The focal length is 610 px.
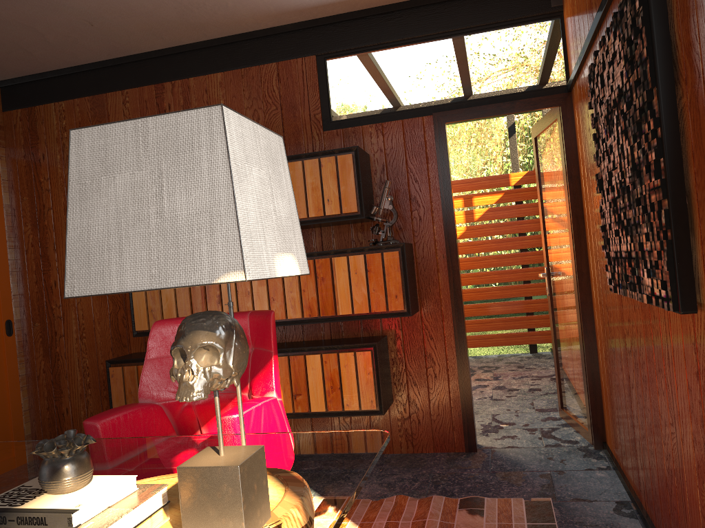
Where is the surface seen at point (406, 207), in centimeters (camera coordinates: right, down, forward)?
(31, -32, 350)

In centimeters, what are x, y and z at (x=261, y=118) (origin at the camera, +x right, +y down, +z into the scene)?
(-55, -88, 370)

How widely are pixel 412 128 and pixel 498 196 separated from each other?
10.8 feet

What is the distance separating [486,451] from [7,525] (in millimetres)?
2738

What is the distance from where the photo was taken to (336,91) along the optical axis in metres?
3.61

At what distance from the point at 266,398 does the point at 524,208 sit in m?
4.86

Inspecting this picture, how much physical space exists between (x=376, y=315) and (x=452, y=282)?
19.8 inches

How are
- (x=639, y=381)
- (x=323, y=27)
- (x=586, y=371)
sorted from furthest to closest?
(x=323, y=27), (x=586, y=371), (x=639, y=381)

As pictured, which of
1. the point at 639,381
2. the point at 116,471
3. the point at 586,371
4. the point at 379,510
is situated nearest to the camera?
the point at 116,471

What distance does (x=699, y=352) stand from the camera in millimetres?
1530

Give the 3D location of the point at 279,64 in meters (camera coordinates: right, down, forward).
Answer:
(-0.44, -1.20, 3.67)

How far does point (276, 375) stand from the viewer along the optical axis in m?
2.37

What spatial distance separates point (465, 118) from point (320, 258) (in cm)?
113

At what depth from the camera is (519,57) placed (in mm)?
3367

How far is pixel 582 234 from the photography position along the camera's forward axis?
3.28m

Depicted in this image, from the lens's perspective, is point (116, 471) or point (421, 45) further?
point (421, 45)

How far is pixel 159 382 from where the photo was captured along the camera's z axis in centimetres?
251

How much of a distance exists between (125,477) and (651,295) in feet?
4.63

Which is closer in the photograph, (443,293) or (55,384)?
(443,293)

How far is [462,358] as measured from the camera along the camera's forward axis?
3.43 m

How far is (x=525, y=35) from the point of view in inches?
132

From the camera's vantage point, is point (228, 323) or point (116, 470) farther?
point (116, 470)

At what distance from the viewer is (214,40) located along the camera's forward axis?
373cm
